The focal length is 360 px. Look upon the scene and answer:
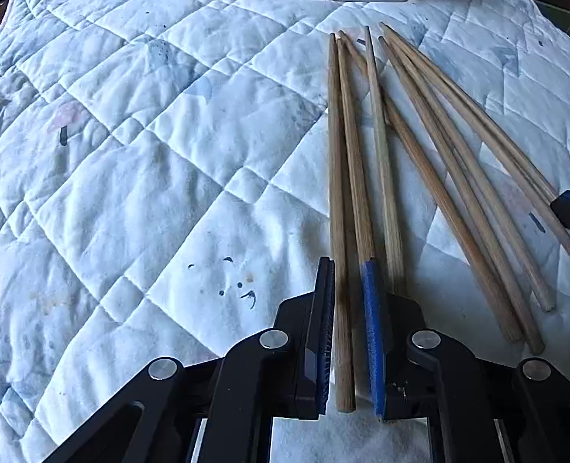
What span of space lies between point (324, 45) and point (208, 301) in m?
0.192

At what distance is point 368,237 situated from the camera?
0.497ft

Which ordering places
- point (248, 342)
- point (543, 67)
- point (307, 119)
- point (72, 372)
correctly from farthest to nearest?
point (543, 67) > point (307, 119) > point (72, 372) > point (248, 342)

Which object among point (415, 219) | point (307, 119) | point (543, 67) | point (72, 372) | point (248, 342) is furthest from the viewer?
point (543, 67)

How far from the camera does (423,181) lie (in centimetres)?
17.3

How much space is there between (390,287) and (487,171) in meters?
0.103

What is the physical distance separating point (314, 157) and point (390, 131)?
0.049 metres

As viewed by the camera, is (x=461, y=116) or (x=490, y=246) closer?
(x=490, y=246)

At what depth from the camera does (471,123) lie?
7.88 inches

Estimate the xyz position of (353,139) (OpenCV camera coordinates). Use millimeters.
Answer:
(35, -48, 179)

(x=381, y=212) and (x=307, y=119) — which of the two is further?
(x=307, y=119)

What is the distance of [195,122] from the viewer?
0.183 meters

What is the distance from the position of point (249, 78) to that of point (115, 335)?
160mm

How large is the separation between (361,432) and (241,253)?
8.4 cm

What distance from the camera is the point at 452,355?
6.9 cm

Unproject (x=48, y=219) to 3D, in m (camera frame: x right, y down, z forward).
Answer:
(-0.116, -0.001, 0.148)

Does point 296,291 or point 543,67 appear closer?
point 296,291

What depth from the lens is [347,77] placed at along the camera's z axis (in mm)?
207

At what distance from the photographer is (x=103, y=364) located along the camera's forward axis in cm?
12.0

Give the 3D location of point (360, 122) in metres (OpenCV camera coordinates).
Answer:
(0.042, -0.061, 0.192)

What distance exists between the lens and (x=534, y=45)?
0.962 ft

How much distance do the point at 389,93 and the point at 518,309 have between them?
0.150 metres

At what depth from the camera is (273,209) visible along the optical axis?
16.0cm
